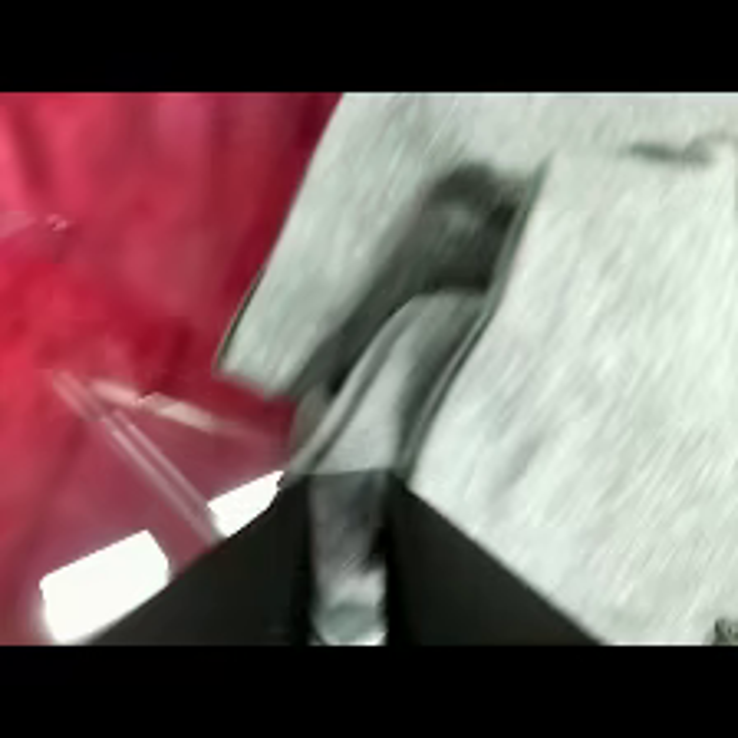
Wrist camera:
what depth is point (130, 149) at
around 5.8 in

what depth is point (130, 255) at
around 6.1 in

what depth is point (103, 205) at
around 5.9 in

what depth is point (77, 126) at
around 5.6 in

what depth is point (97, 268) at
around 6.0 in

